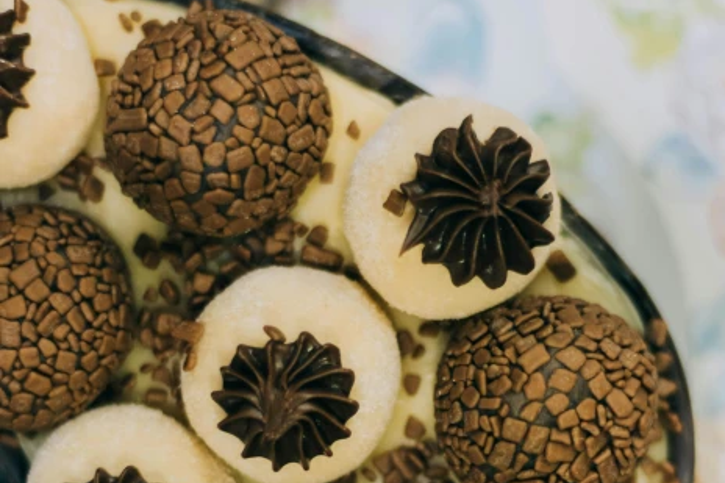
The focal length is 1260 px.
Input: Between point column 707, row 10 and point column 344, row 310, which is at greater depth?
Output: point column 707, row 10
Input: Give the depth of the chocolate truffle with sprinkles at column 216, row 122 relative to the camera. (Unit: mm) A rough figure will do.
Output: 161
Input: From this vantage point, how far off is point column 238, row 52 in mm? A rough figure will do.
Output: 162
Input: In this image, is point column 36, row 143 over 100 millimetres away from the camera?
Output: Yes.
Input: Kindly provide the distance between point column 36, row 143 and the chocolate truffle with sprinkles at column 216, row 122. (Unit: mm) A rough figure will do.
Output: 30
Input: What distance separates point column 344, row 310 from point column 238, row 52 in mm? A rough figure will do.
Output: 37
